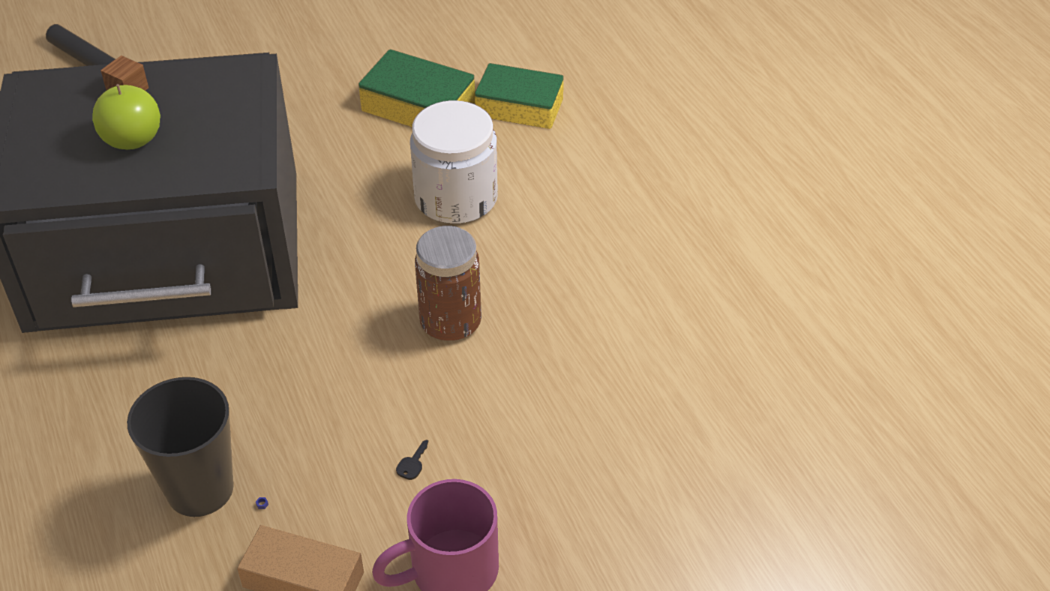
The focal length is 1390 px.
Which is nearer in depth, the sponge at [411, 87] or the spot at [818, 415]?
spot at [818, 415]
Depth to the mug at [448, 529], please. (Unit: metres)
1.20
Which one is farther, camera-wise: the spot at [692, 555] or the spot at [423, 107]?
spot at [423, 107]
